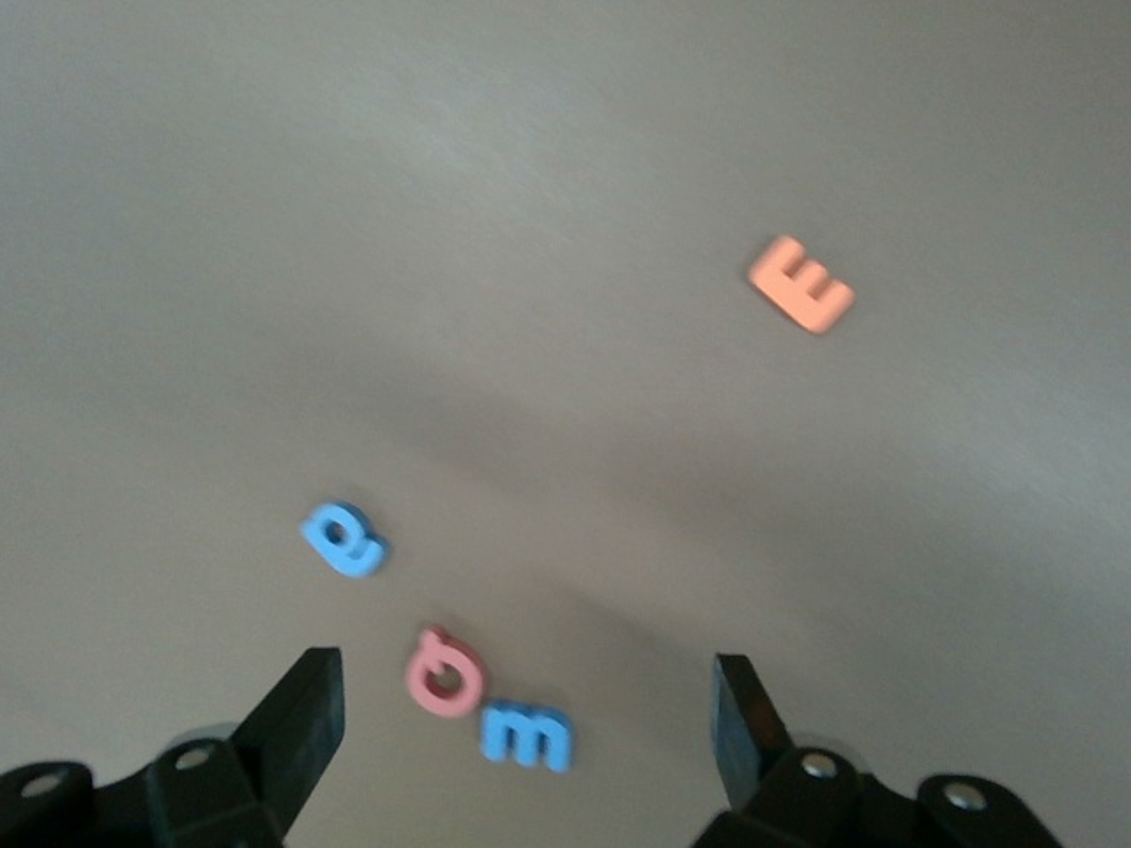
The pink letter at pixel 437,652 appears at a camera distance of 291mm.
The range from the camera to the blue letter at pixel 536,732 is 289mm.
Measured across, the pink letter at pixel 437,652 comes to 33mm.
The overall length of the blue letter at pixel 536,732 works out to 38mm.
